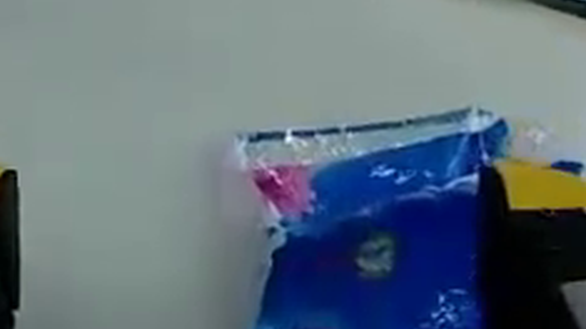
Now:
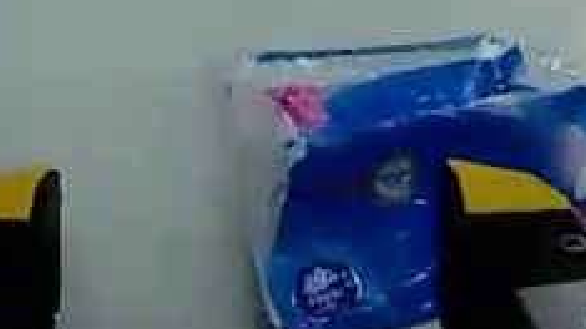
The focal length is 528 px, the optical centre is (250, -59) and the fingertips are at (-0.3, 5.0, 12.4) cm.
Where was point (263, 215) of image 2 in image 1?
[247, 292]
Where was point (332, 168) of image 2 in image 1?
[315, 249]
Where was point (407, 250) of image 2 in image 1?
[389, 318]
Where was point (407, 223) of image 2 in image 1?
[388, 293]
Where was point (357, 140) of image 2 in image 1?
[336, 226]
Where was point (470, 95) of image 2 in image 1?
[454, 172]
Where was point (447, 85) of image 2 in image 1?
[432, 162]
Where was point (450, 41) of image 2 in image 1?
[437, 115]
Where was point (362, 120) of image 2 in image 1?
[347, 201]
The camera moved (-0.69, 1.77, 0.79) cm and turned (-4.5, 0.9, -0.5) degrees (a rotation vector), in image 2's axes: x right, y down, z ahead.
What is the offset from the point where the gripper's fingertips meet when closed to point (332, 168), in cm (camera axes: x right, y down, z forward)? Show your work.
In image 1: (315, 249)
Lens distortion: large, but it has little effect on this depth
Corrected for the turn = (315, 249) rotated by (4.5, -0.9, 0.5) degrees = (302, 196)
Parallax in x = 302 - 332 = -30 px
Pixels from centre = 302 - 250 = 52 px
Depth = (focal length * move right - pixels from centre * move ahead) / parallax = (528 * (-0.69) - 52 * 0.79) / (-30) = (-364.32 - 41.08) / (-30) = -405.4 / (-30) = 13.5 cm
Right of the camera ~ 2.3 cm
Down from the camera ~ 6.3 cm
From the fingertips = (right, down, depth) - fingertips = (2.3, 6.3, 13.5) - (-0.3, 5.0, 12.4) = (2.6, 1.3, 1.1) cm
Between the fingers? maybe
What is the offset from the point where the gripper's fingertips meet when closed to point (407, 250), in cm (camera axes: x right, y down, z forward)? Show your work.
In image 1: (389, 318)
Lens distortion: too large to triangulate
Depth by eye ~ 13.9 cm
Right of the camera ~ 4.9 cm
Down from the camera ~ 9.7 cm
From the fingertips = (right, down, depth) - fingertips = (4.9, 9.7, 13.9) - (-0.3, 5.0, 12.4) = (5.2, 4.7, 1.5) cm
Between the fingers? no
